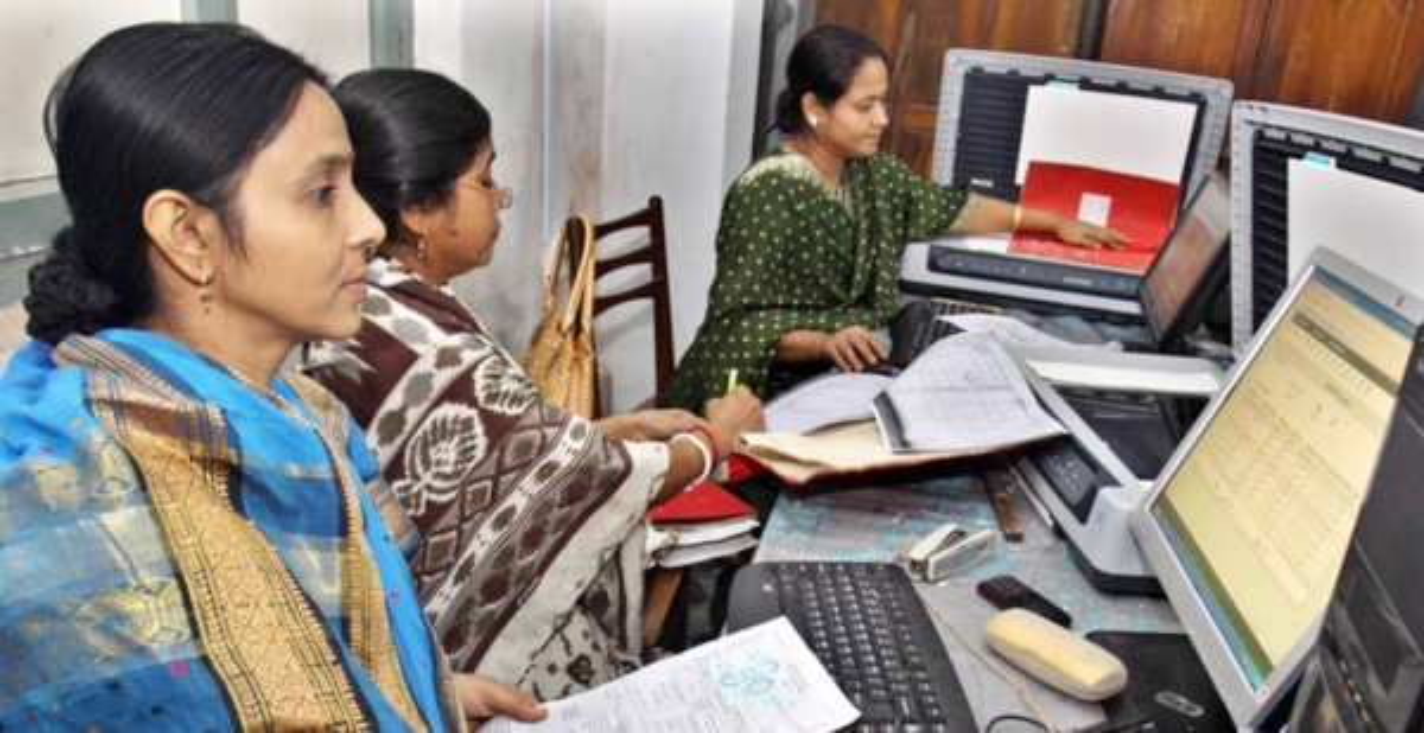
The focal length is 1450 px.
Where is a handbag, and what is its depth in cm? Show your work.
Position in the image: (568, 333)
Endpoints: (566, 411), (575, 217)
Size in pixels = sqrt((575 - 566)**2 + (411 - 217)**2) = 194 px
Real size ~ 30.9 cm
Distance = focal length * real size / size in pixels = 1450 * 30.9 / 194 = 231.0 cm
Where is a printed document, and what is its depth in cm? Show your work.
Position in the image: (962, 399)
Endpoints: (874, 402), (1035, 399)
Size in pixels = sqrt((1035 - 874)**2 + (402 - 399)**2) = 161 px
Real size ~ 19.1 cm
Distance = focal length * real size / size in pixels = 1450 * 19.1 / 161 = 172.0 cm
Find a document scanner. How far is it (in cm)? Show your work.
Position in the image: (1000, 162)
Endpoints: (924, 292), (1147, 69)
Size in pixels = sqrt((1147 - 924)**2 + (292 - 69)**2) = 315 px
Real size ~ 52.4 cm
Distance = focal length * real size / size in pixels = 1450 * 52.4 / 315 = 241.2 cm
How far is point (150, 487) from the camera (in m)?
1.217
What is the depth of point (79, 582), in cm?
119.2
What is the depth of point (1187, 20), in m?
2.585
